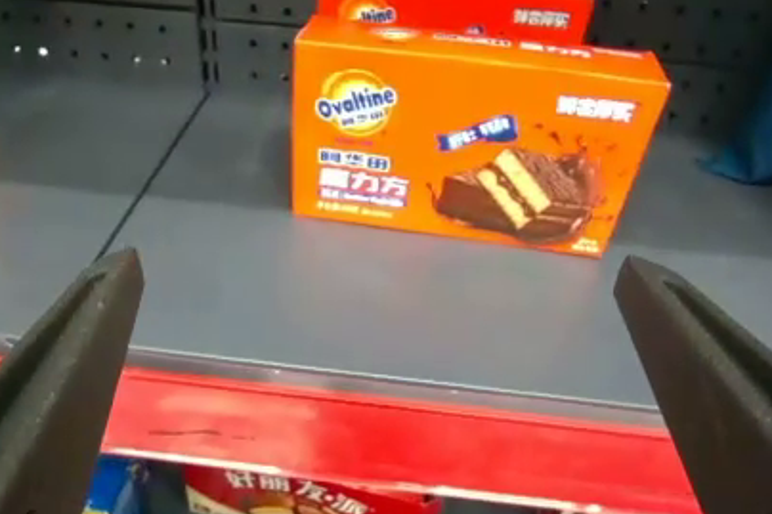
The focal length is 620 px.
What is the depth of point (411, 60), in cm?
25.9
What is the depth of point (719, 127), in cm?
41.8
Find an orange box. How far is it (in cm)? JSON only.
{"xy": [471, 136], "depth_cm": 27.6}
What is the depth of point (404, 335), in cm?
26.1
